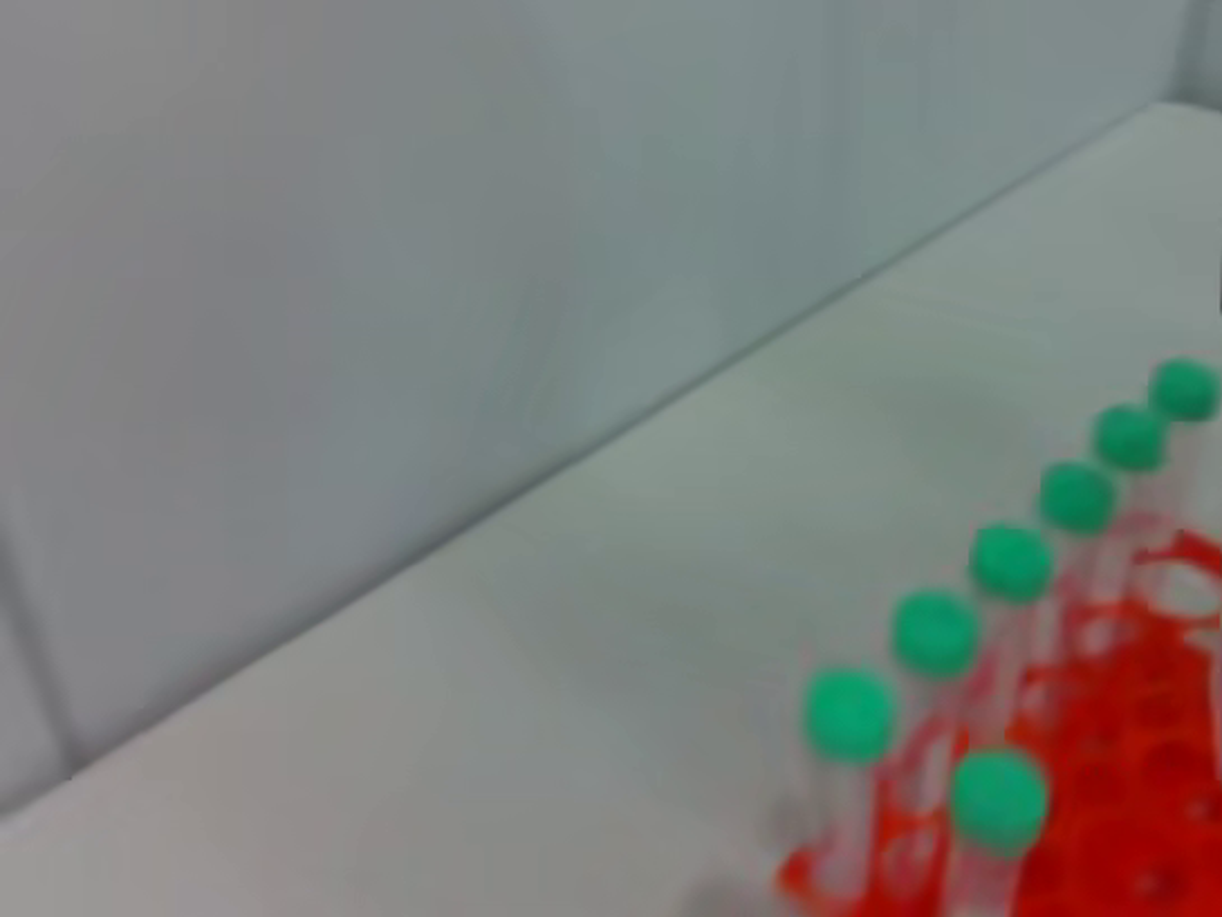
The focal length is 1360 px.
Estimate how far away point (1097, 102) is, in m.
0.801
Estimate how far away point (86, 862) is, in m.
0.400
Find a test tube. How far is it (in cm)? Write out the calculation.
Pixel: (998, 788)
Edges: (956, 834), (1036, 841)
Size in pixels = sqrt((1036 - 956)^2 + (841 - 834)^2) = 80 px
Actual size: about 1.6 cm
Distance from the camera = focal length * actual size / size in pixels = 1360 * 1.6 / 80 = 27.2 cm
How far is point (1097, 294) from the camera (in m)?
0.681
